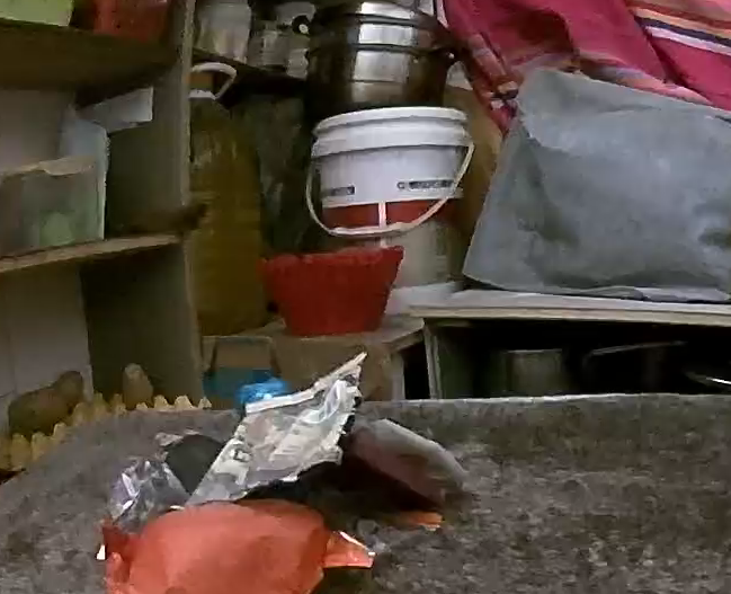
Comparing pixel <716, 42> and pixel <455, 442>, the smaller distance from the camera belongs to pixel <455, 442>.
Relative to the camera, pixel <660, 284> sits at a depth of 97.6 cm.
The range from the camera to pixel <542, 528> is 38.2 cm.
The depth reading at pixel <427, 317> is 104.3 cm.
